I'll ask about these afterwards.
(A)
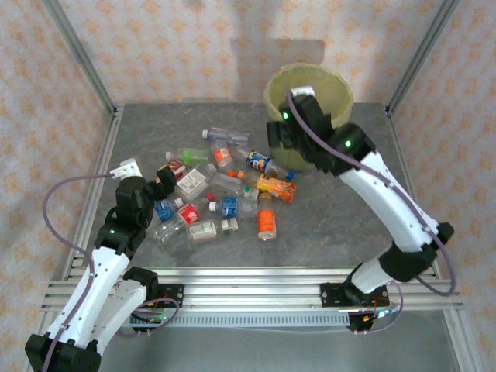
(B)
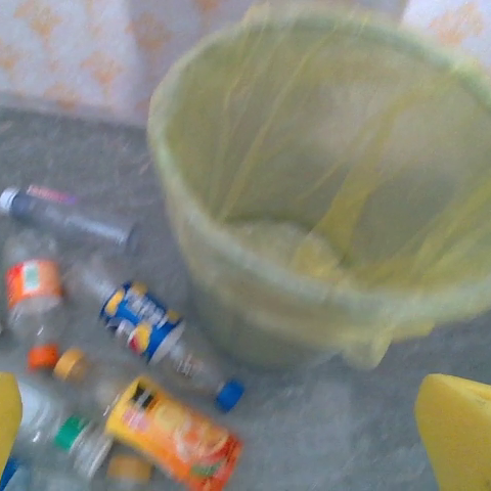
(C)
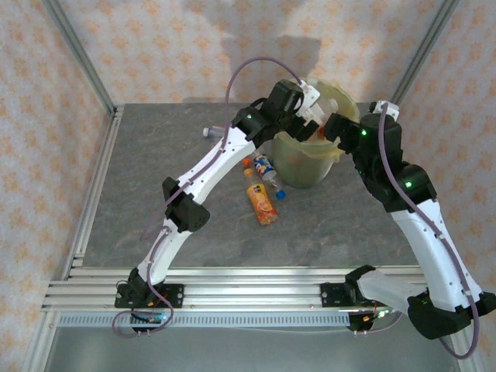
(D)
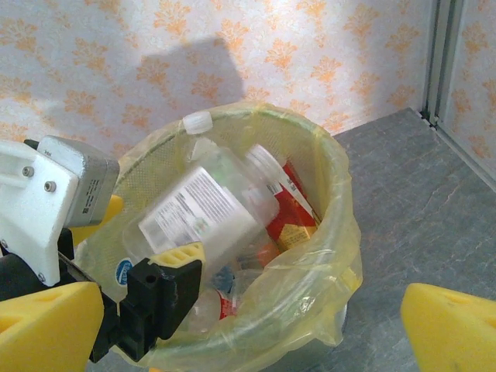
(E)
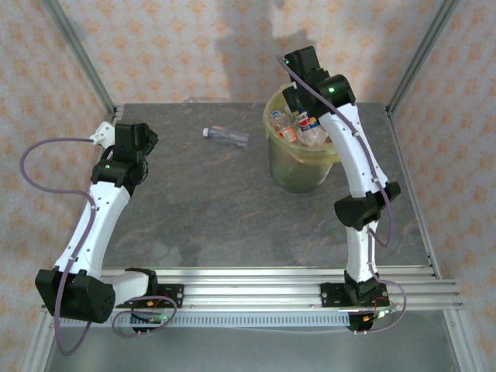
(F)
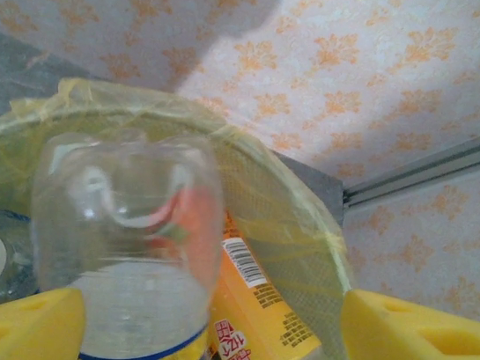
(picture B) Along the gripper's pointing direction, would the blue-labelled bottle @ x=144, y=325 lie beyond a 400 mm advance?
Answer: Nope
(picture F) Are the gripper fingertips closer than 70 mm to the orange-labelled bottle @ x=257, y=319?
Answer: Nope
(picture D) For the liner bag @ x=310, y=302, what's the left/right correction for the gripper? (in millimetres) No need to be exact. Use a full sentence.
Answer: The horizontal offset in the image from the tool tip to the liner bag @ x=310, y=302 is 38 mm right.
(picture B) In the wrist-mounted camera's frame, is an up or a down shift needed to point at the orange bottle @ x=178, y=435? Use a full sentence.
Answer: In the camera picture, the vertical way to aim at the orange bottle @ x=178, y=435 is down.
